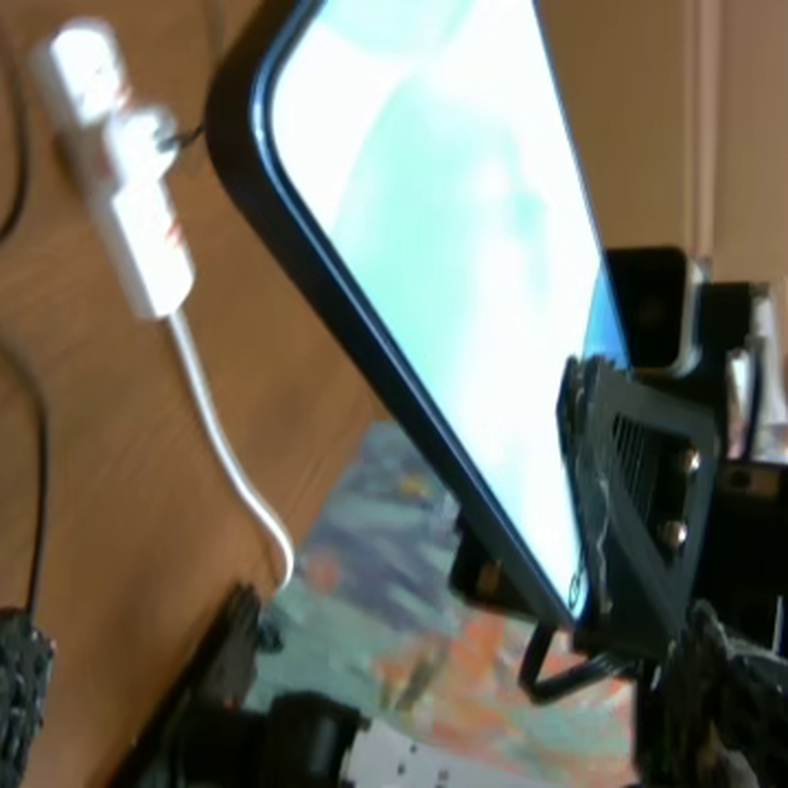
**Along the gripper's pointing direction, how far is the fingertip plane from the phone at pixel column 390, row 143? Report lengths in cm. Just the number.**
2.4

